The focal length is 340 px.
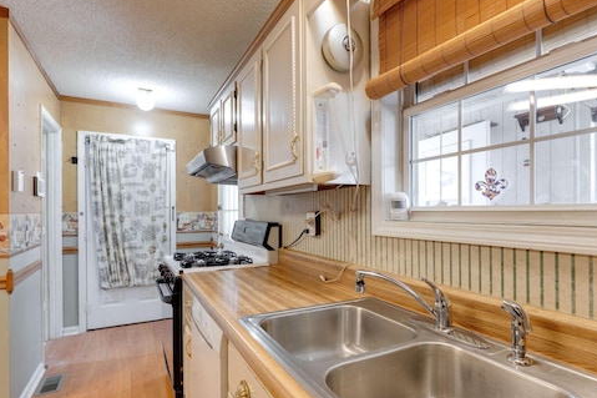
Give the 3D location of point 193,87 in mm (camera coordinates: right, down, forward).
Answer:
(-919, -973, 3135)

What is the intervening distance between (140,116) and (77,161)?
0.75 meters

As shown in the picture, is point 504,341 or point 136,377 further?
point 136,377

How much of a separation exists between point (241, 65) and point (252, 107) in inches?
17.2

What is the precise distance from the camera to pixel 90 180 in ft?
11.4

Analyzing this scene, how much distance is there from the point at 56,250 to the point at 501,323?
144 inches

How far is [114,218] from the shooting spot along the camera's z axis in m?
3.51

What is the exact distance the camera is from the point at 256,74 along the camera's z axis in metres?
1.93

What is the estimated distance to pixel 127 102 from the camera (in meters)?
3.64

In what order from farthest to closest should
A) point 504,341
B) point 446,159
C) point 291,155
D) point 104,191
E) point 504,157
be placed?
point 104,191
point 291,155
point 446,159
point 504,157
point 504,341

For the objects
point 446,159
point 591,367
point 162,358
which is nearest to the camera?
point 591,367

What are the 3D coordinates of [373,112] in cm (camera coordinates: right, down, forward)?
(31, -35, 141)

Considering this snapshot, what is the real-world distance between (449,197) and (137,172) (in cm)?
329

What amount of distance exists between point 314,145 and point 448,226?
1.91 feet

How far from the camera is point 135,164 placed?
143 inches

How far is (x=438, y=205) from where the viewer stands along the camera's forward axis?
1.23m

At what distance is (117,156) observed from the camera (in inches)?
140

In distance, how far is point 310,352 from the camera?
1164mm

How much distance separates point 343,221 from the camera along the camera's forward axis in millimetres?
1615

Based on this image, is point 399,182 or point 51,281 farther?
point 51,281

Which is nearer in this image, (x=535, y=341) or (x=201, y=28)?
(x=535, y=341)

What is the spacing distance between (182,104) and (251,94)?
1856mm

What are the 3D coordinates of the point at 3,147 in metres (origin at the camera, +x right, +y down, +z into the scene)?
(-1.63, -0.28, 2.00)
